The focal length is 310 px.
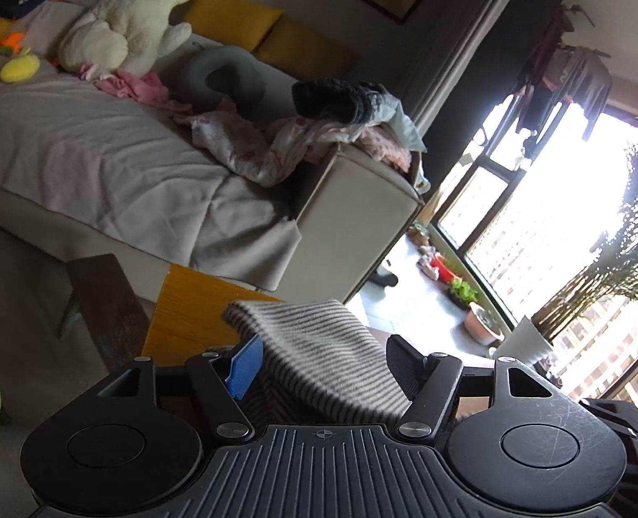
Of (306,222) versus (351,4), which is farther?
(351,4)

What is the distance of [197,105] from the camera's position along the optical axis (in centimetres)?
88.6

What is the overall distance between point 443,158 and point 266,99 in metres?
0.733

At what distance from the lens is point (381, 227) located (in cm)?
70.1

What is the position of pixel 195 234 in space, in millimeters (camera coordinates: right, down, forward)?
(-263, -54, 624)

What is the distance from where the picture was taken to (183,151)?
0.656 meters

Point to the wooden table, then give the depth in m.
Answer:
[186,311], 0.243 m

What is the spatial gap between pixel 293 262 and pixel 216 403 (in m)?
0.651

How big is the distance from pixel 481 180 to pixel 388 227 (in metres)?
2.885

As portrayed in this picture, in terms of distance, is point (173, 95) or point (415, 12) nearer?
point (173, 95)

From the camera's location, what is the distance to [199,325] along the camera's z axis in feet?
0.789

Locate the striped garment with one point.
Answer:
[322, 356]

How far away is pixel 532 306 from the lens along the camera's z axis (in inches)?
78.54

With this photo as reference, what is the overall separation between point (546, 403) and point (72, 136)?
0.808m

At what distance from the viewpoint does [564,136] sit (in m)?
2.019

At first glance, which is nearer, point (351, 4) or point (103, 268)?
point (103, 268)

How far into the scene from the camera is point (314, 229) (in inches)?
26.94

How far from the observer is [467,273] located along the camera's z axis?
2609 mm

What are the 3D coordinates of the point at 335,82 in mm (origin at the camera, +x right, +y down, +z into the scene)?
(36, -404, 623)
